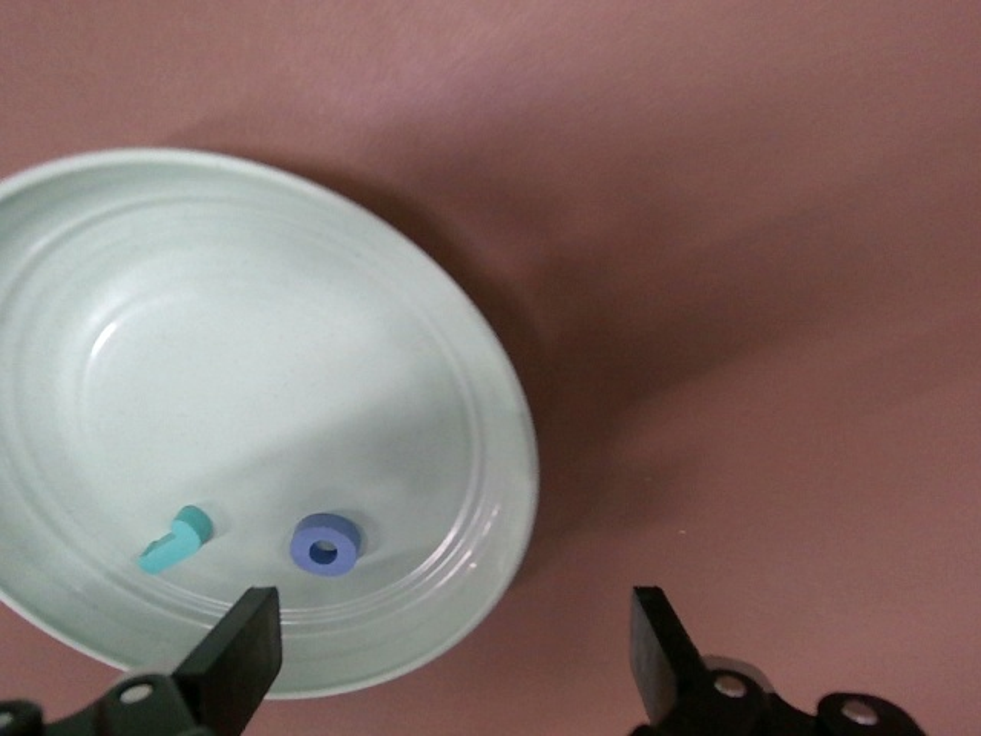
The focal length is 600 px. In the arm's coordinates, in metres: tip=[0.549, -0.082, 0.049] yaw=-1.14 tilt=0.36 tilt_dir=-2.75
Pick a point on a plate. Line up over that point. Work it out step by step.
Plate: pixel (230, 345)
Going straight down, the gripper lands at: (466, 500)
Offset right in the image ≈ -0.074 m
Offset up in the image ≈ 0.055 m
Image right, in the arm's axes = (cos(yaw), sin(yaw)) = (cos(-1.14), sin(-1.14)) = (0.418, -0.909)
Image up, in the arm's axes = (-sin(yaw), cos(yaw)) = (0.909, 0.418)
Move = offset right × image right + offset up × image up = -0.074 × (0.418, -0.909) + 0.055 × (0.909, 0.418) = (0.019, 0.090) m
Target = tip + move = (0.549, -0.082) + (0.019, 0.090) = (0.568, 0.008) m
Length of the move = √(0.019² + 0.090²) = 0.092 m
Lined up to begin with (within 0.02 m)? 0.092 ≥ 0.02, so no
